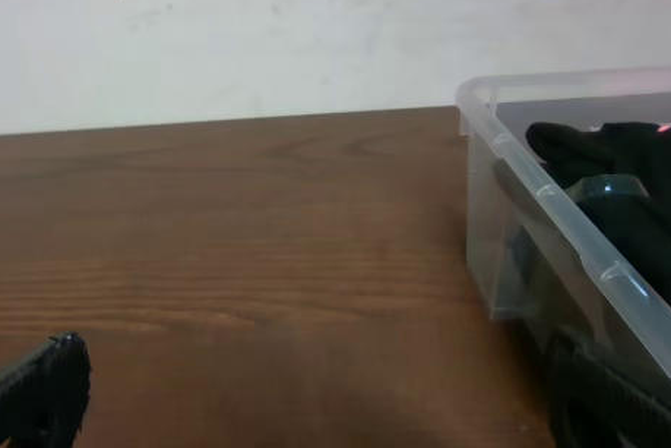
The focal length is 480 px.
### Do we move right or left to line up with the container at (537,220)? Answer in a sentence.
Relative to the end effector, the container at (537,220) falls on the right.

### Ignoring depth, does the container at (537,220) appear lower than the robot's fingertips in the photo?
No.

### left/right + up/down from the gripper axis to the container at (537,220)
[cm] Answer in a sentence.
To center the container at (537,220) on the tool axis, the gripper moves 10.0 cm right and 3.0 cm down.

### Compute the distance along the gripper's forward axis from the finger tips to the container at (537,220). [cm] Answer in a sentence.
Along where the gripper points, the separation between its tips and the container at (537,220) is 10.4 cm.

